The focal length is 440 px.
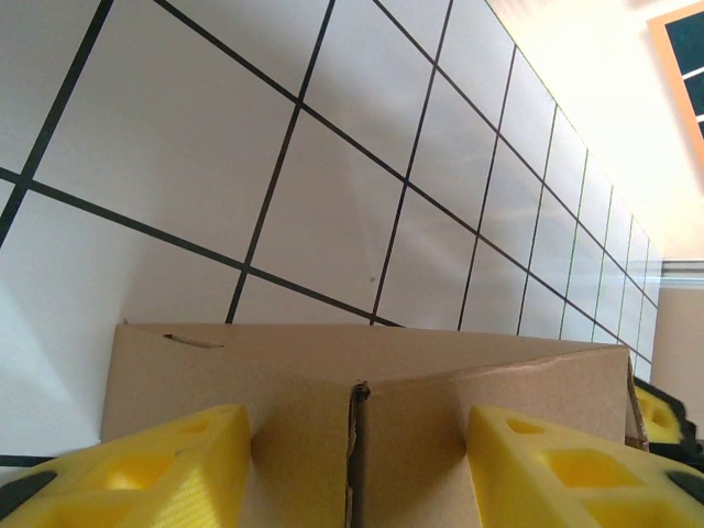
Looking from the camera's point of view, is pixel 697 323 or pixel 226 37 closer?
pixel 226 37

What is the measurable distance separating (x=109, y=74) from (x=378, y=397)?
185mm

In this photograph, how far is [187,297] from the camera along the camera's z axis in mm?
207

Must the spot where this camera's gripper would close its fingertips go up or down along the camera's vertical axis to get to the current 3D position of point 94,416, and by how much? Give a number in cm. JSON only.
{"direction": "down", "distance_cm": 2.8}

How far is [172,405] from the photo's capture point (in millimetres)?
130

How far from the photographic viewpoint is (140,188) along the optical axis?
19.2cm

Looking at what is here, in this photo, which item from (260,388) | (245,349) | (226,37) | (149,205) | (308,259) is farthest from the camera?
(308,259)

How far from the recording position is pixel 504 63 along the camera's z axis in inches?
15.84

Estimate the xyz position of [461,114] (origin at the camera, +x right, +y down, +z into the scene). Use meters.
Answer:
(0.092, -0.125, 0.357)

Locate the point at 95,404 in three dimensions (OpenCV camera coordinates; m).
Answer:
(-0.107, 0.058, 0.180)

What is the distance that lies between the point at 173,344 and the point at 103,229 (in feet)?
0.263

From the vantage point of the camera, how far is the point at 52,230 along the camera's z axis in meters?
0.170

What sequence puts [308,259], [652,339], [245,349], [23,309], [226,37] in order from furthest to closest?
[652,339] > [308,259] > [226,37] > [23,309] > [245,349]

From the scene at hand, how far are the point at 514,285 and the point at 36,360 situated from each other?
377 mm

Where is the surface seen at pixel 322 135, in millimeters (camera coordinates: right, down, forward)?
(-16, -78, 260)

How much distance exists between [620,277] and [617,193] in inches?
4.89

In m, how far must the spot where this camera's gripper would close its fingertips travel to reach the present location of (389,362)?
0.016

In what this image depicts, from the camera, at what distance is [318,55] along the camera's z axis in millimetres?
258

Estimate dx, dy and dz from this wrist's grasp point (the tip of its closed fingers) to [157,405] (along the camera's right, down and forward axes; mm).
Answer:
(-63, 10, 45)

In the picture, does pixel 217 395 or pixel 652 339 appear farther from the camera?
pixel 652 339

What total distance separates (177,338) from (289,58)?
0.176 metres

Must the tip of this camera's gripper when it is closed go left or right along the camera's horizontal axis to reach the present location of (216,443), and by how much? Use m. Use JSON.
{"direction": "left", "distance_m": 0.024}

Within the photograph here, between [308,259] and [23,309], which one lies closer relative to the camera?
[23,309]

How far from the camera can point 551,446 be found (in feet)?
0.234

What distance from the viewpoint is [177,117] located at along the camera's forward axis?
0.203 meters

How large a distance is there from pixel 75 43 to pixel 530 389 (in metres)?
0.210

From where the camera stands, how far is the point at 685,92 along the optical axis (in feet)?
1.386
